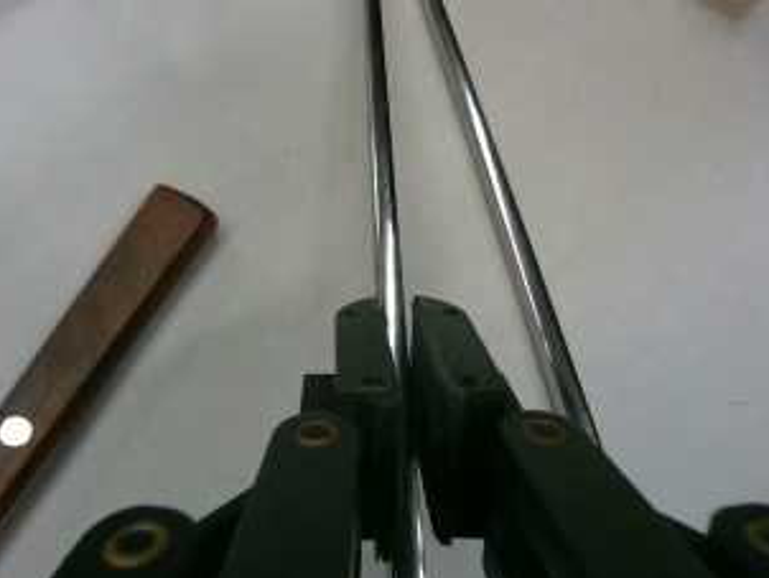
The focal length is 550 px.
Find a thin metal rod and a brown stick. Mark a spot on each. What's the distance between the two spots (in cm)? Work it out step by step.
Thin metal rod: at (541, 319), depth ≈ 13.5 cm
Brown stick: at (166, 235), depth ≈ 12.3 cm
Offset across the image ≈ 8.9 cm
Depth offset = 13.5 − 12.3 = 1.2 cm
Total distance = √(offset across the image² + depth offset²) = √(8.9² + 1.2²) = 9.0 cm
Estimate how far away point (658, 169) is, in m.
0.15
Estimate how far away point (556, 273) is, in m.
0.14
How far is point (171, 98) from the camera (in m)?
0.14
